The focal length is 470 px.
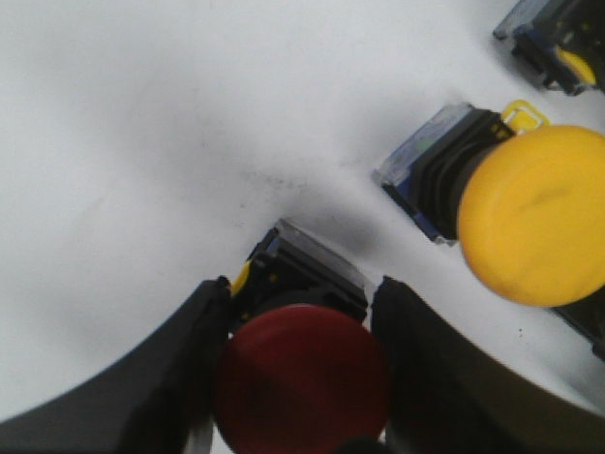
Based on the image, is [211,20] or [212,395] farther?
[211,20]

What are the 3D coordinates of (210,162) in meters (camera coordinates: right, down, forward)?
(-0.031, -0.022, 0.161)

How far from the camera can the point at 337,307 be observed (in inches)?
5.32

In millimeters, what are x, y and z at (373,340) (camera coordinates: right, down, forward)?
(15, 24, 102)

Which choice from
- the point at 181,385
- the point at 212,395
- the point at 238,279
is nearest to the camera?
the point at 181,385

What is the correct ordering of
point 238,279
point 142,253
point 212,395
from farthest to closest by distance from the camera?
point 142,253
point 238,279
point 212,395

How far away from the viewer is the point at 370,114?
160 millimetres

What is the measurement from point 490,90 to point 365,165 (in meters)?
0.049

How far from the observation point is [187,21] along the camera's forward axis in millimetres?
149

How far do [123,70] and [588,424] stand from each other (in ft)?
0.494

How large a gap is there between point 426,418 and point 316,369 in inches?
0.91

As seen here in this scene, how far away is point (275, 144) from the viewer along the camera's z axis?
0.161 metres

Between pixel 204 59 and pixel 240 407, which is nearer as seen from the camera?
pixel 240 407

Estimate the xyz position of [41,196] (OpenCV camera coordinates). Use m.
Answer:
(-0.088, -0.010, 0.161)

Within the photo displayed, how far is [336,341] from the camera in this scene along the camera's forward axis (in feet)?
0.327

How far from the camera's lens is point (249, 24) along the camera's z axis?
0.150 meters

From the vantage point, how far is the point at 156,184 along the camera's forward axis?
162mm

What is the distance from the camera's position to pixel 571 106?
6.46 inches

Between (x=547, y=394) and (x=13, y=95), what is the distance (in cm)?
16.6

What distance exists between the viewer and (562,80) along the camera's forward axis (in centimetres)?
14.5

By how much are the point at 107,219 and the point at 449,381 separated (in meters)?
0.127

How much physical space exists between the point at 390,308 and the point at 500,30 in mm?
100
